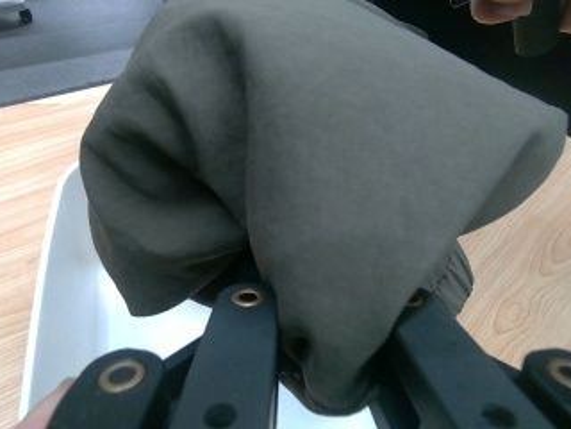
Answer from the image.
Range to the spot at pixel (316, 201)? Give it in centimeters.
approx. 7.1 centimeters
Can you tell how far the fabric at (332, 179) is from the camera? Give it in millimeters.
approx. 71 millimeters
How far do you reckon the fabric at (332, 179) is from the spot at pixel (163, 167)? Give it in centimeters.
approx. 4.1 centimeters
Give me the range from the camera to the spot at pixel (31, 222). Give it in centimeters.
approx. 30.9 centimeters
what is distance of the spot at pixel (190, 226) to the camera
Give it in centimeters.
approx. 9.1 centimeters
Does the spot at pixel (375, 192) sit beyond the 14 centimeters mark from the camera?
no
